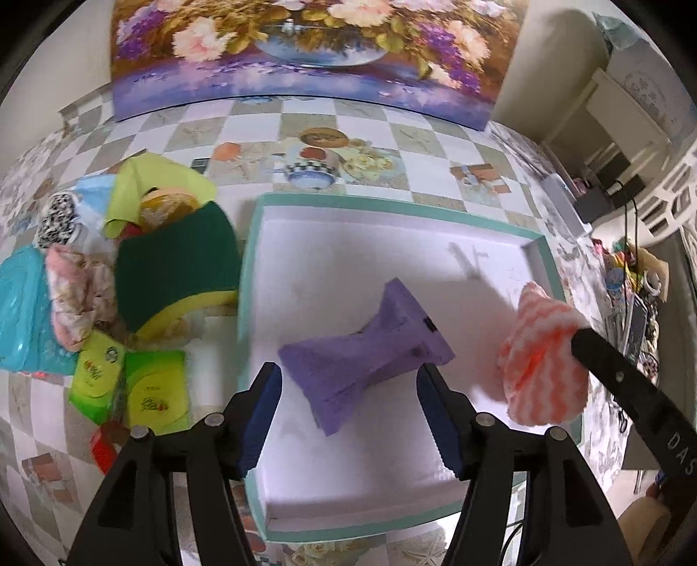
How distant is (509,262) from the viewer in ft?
0.807

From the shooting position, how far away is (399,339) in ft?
0.503

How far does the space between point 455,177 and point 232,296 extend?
0.271 meters

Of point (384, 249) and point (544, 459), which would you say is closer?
point (544, 459)

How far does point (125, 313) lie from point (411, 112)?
0.411 meters

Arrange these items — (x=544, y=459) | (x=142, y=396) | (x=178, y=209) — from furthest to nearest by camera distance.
(x=178, y=209)
(x=142, y=396)
(x=544, y=459)

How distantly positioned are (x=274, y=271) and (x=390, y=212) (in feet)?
0.340

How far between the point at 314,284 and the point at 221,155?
0.568 feet

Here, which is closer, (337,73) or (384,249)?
(384,249)

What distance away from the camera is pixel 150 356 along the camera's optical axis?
0.134 metres

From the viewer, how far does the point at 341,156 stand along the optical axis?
24.8 cm

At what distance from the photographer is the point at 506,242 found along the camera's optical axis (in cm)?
25.3

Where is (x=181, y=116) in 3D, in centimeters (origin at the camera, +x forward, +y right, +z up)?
(23.6, -21.6, 23.7)

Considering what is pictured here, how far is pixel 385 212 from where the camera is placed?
210 millimetres

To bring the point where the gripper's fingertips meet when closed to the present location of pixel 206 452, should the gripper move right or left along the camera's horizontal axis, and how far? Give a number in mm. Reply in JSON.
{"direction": "left", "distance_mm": 39}

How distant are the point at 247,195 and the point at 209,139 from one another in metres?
0.107

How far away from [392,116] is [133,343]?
38.5 centimetres

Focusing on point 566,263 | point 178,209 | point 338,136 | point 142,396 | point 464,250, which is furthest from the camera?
point 566,263

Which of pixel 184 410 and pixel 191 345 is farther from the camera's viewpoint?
pixel 191 345

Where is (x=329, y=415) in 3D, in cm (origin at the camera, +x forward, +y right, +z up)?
(15.7, -1.1, -7.3)

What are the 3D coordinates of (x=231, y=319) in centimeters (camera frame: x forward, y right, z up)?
(17.5, -8.2, -1.4)

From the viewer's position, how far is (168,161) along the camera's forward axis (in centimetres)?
16.9

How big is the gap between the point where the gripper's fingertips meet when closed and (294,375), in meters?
0.048

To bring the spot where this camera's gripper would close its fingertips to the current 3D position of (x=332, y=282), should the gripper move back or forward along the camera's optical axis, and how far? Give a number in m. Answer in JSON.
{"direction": "forward", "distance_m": 0.066}

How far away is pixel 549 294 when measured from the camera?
23.3cm

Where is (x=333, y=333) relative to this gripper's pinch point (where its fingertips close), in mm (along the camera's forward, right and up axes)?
(54, -9, 11)

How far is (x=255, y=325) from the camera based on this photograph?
0.173 m
